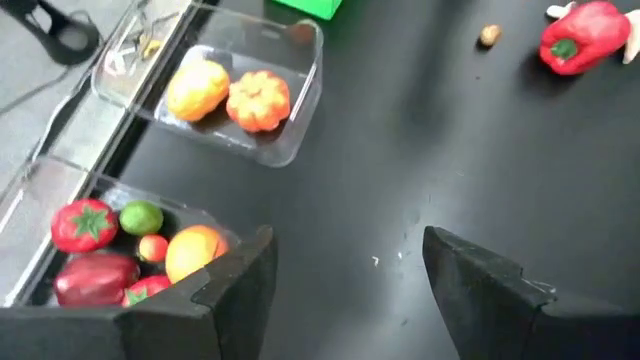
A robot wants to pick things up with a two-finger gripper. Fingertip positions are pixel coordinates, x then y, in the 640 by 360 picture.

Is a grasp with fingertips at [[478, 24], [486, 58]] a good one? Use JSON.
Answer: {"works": true}

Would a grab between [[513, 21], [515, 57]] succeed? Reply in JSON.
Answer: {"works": false, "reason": "misses"}

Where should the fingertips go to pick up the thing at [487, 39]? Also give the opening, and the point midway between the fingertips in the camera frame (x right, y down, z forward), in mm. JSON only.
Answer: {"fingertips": [[485, 24], [492, 57]], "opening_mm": 54, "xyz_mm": [236, -203, 458]}

